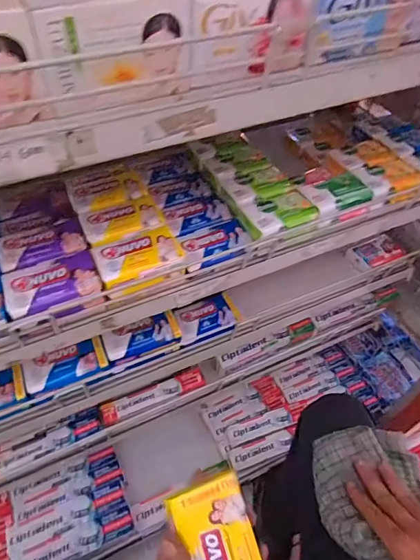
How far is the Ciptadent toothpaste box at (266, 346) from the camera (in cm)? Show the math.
Endpoints: (219, 367), (315, 325)
True size ≈ 17.9 cm
Size in pixels = √((315 - 219)² + (367 - 325)²) = 105 px
Focal length ≈ 400 px
Depth = focal length × true size / size in pixels = 400 × 17.9 / 105 = 68.2 cm
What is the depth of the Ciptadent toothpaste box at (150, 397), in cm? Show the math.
Endpoints: (101, 418), (203, 375)
True size ≈ 17.3 cm
Size in pixels = √((203 - 101)² + (418 - 375)²) = 111 px
Depth = focal length × true size / size in pixels = 400 × 17.3 / 111 = 62.3 cm
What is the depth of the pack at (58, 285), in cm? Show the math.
Endpoints: (4, 299), (97, 271)
True size ≈ 9.2 cm
Size in pixels = √((97 - 4)² + (299 - 271)²) = 97 px
Depth = focal length × true size / size in pixels = 400 × 9.2 / 97 = 37.9 cm
